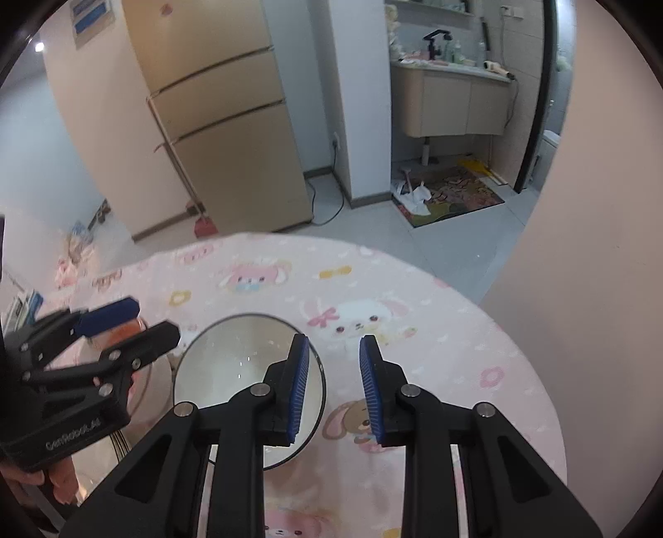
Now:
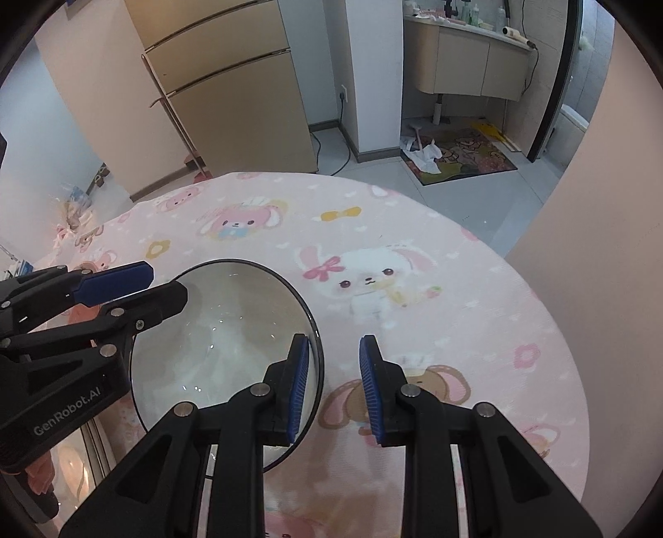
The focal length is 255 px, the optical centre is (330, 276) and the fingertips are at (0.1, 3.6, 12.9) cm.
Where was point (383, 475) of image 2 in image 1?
[382, 480]
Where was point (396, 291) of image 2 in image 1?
[380, 333]
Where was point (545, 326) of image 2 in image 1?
[509, 352]
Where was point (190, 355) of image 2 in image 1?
[212, 395]
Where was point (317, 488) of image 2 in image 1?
[322, 491]
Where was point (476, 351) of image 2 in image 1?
[447, 376]
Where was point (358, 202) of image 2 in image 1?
[349, 261]
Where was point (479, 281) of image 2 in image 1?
[449, 321]
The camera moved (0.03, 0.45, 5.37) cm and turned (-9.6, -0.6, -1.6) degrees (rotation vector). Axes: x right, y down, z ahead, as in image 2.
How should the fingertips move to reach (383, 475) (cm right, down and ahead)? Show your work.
Same point in image 1: (382, 480)
Lens distortion: too large to triangulate
Estimated depth ≈ 12.0 cm
Right of the camera ≈ 3.3 cm
Down from the camera ≈ 12.4 cm
Offset = (right, down, depth) - fingertips = (3.3, 12.4, 12.0) - (0.1, 3.6, 12.9) = (3.2, 8.8, -0.9) cm
Between the fingers? no
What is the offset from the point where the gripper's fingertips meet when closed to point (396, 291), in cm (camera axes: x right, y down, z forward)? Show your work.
Same point in image 1: (380, 333)
Lens distortion: small
Corrected for the turn = (380, 333) rotated by (9.6, 0.6, 1.6) degrees = (381, 291)
Parallax in x = 381 - 396 = -15 px
Pixels from centre = 381 - 330 = 51 px
Depth = (focal length · move right - pixels from centre · move ahead) / parallax = (255 · 0.03 - 51 · 5.37) / (-15) = (7.65 - 273.87) / (-15) = -266.22 / (-15) = 17.7 cm
Right of the camera = (x - centre x) · depth / focal length = (396 - 330) · 17.7 / 255 = 4.6 cm
Down from the camera = (y - centre y) · depth / focal length = (291 - 276) · 17.7 / 255 = 1.0 cm
Offset = (right, down, depth) - fingertips = (4.6, 1.0, 17.7) - (0.1, 3.6, 12.9) = (4.5, -2.6, 4.8) cm
Between the fingers? no
